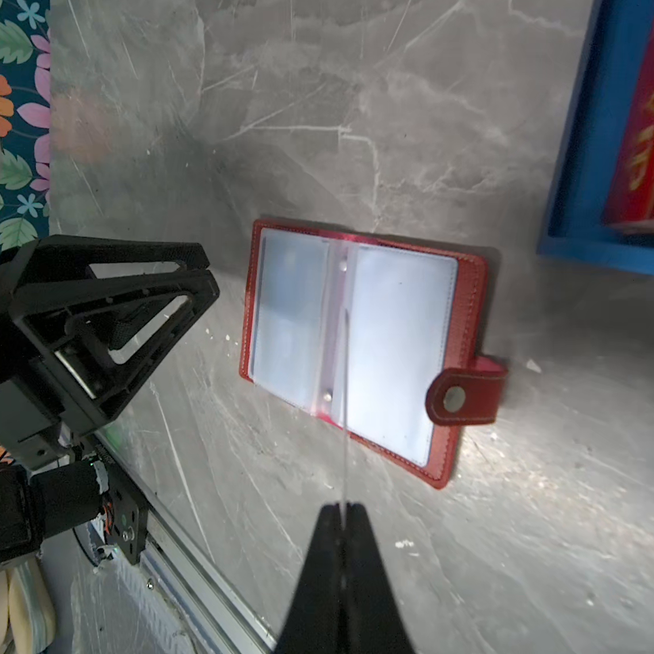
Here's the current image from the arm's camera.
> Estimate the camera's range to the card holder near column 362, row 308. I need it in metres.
0.210 metres
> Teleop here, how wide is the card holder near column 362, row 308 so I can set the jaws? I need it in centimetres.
10.5 centimetres
